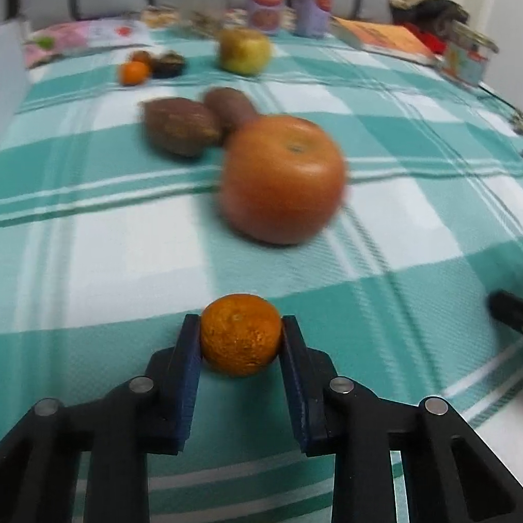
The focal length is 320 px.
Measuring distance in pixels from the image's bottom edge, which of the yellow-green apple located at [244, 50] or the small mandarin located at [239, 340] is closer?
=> The small mandarin
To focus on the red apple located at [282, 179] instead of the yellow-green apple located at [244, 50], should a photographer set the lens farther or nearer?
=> Nearer
